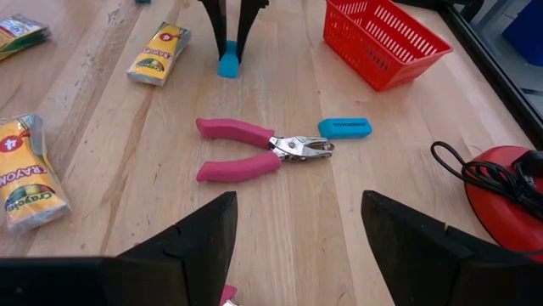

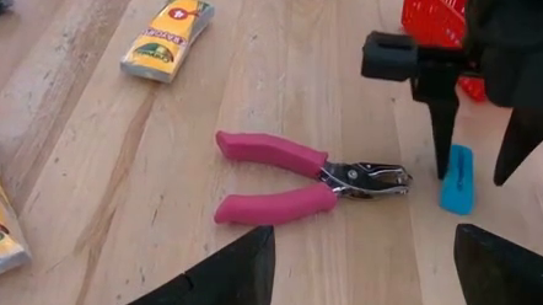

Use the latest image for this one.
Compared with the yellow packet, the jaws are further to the right in the image.
